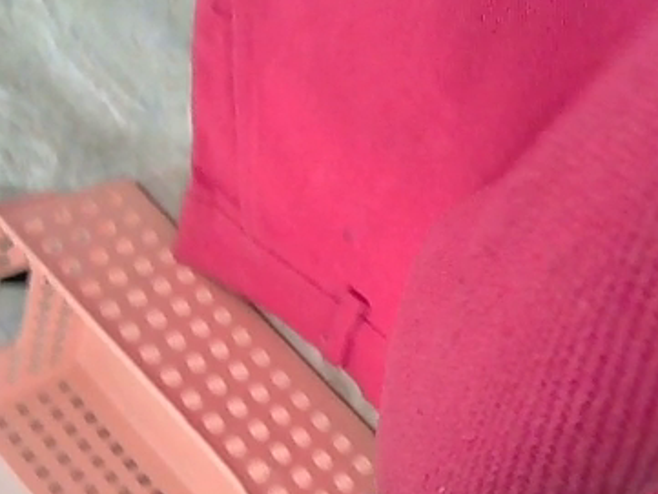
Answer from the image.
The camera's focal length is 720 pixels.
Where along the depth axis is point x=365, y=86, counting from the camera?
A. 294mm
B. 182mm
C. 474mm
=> A
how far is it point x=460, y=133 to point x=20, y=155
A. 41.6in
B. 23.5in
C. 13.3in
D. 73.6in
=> C
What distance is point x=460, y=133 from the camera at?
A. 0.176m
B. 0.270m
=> B
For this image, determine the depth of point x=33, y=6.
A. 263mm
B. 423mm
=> B
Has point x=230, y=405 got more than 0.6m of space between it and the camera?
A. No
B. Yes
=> A
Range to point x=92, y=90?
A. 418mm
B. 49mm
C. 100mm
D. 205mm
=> A
